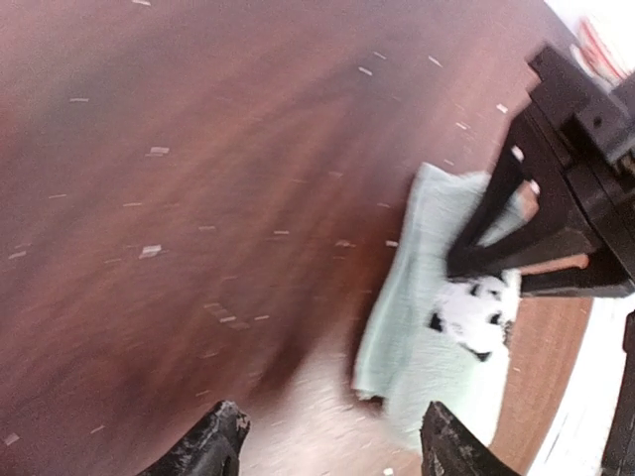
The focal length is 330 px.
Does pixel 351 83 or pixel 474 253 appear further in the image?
pixel 351 83

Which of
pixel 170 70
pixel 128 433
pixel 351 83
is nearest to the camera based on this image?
pixel 128 433

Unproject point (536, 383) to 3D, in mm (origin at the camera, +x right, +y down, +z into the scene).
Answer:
(151, 97, 194)

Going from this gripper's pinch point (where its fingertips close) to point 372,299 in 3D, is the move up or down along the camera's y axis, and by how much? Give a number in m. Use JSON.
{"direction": "up", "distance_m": 0.027}

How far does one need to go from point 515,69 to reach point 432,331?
28.1 cm

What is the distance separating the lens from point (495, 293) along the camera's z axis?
0.128 m

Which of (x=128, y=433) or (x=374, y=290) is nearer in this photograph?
(x=128, y=433)

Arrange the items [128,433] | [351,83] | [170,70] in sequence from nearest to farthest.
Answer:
1. [128,433]
2. [170,70]
3. [351,83]

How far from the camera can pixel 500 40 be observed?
26.1 centimetres

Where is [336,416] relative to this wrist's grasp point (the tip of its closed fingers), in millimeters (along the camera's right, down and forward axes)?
(4, 27, 53)

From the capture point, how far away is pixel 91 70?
0.435 ft

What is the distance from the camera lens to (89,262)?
0.121 metres

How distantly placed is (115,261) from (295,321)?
8.5cm

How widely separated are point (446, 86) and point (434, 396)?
20.4 cm

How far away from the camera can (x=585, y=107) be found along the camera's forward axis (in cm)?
6.8

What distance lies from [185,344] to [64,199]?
3.46 inches

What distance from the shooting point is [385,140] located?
0.183 meters

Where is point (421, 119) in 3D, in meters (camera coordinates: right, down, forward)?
(0.061, -0.082, 0.196)

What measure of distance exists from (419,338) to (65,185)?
0.174 meters

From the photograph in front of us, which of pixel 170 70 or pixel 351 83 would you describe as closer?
pixel 170 70

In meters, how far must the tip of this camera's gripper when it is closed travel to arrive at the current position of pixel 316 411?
0.055

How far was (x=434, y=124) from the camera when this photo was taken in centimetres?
19.9

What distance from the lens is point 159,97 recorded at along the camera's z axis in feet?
0.471

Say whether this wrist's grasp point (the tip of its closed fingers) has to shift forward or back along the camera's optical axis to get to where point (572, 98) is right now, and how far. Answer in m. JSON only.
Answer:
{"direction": "back", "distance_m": 0.019}

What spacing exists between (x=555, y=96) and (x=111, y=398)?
20.4 cm

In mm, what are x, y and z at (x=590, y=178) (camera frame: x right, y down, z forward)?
(80, -21, 77)

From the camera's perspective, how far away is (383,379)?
144mm
